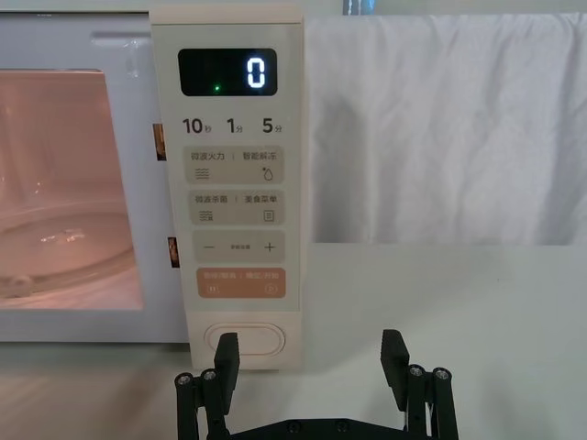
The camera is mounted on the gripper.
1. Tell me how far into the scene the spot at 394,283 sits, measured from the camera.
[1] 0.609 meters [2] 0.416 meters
[2]
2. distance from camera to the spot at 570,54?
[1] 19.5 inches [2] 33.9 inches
[1]
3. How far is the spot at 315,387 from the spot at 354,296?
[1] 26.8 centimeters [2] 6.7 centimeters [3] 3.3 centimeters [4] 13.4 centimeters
[4]
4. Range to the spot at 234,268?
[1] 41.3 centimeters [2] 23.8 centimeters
[2]
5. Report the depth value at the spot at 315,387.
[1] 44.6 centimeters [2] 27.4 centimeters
[2]
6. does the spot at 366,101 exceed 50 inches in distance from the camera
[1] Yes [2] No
[2]
